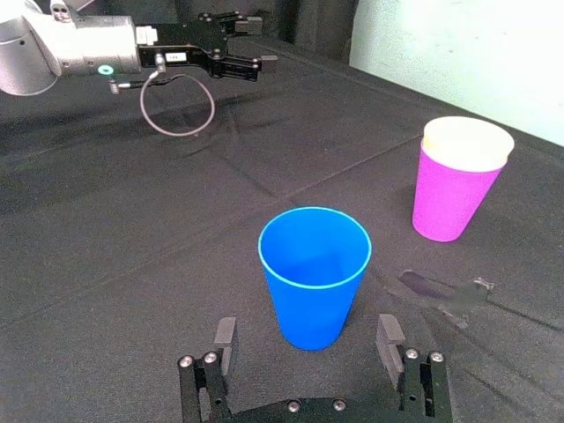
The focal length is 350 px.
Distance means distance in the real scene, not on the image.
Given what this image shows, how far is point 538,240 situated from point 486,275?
75mm

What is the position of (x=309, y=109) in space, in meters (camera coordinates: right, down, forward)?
(0.037, -0.162, 0.523)

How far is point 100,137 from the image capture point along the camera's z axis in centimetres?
47.0

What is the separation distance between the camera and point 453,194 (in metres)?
0.265

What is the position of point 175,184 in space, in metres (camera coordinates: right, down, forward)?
(-0.121, -0.036, 0.383)

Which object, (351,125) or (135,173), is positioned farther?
(351,125)

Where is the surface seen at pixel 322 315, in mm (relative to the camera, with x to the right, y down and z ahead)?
(21, 56, 195)

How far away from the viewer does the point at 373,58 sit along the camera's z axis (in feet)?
3.113

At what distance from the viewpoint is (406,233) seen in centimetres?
31.8

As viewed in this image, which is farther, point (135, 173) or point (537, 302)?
point (135, 173)

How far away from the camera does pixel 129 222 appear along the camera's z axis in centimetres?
33.7

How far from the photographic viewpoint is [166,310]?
26.1cm

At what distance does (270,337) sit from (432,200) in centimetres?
16.6

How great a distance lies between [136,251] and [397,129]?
1.180 ft

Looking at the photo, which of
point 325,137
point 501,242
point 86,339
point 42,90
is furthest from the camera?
point 325,137

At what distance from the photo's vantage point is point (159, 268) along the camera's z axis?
0.292 metres

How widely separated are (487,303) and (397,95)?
1.294 ft

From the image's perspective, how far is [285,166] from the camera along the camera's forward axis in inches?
16.04

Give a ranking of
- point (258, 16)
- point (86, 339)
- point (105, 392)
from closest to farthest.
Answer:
point (105, 392), point (86, 339), point (258, 16)

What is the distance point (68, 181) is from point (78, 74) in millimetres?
118

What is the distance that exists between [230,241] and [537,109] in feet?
2.213

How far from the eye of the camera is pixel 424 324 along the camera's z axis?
247mm

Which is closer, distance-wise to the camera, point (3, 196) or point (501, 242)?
point (501, 242)
